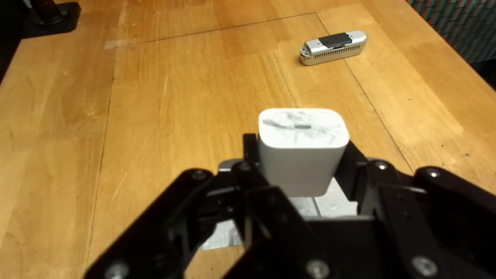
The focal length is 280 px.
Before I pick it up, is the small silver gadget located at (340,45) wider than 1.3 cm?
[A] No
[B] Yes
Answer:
[B]
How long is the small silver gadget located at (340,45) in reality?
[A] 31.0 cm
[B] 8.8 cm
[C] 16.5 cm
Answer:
[B]
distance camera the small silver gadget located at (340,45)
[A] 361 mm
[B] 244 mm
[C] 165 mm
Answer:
[A]
